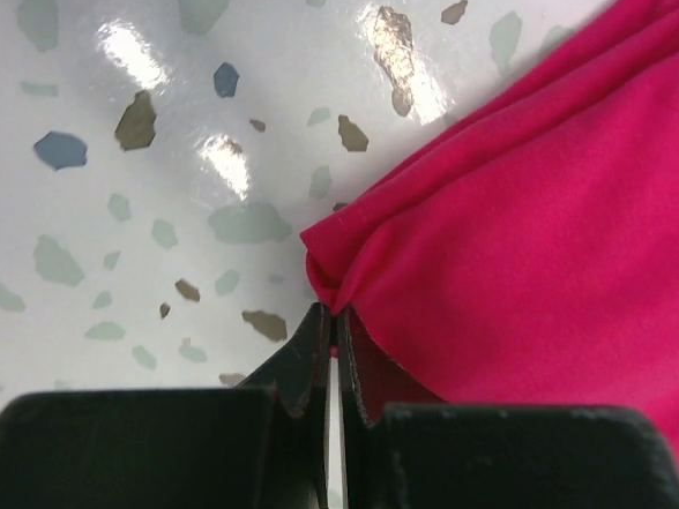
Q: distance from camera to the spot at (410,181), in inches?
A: 5.7 in.
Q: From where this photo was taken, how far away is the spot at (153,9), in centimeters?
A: 12.8 cm.
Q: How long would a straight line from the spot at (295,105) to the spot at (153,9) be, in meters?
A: 0.047 m.
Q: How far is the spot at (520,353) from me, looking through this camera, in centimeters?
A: 15.9 cm.
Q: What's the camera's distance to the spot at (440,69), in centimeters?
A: 14.0 cm.
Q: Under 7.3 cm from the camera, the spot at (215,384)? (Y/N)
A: N.
